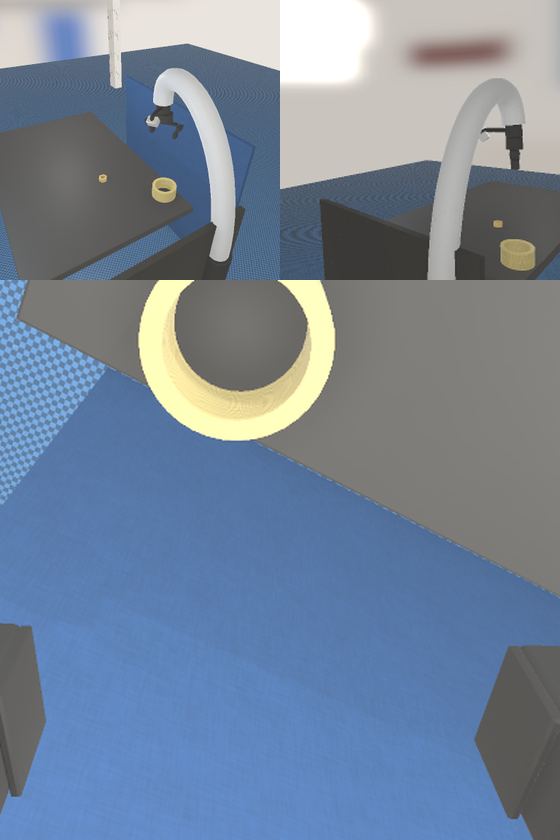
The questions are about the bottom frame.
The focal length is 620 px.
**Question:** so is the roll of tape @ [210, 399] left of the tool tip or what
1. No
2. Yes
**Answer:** 2

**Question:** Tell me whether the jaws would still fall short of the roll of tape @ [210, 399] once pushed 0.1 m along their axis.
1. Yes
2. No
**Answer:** 1

